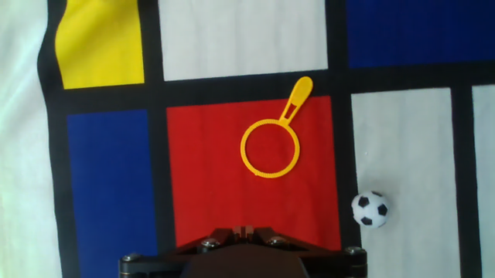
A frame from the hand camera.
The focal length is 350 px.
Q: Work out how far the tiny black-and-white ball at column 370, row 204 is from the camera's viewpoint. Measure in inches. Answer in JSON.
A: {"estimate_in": 13.5}
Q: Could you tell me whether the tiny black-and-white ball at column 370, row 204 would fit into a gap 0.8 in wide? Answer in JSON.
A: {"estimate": false}
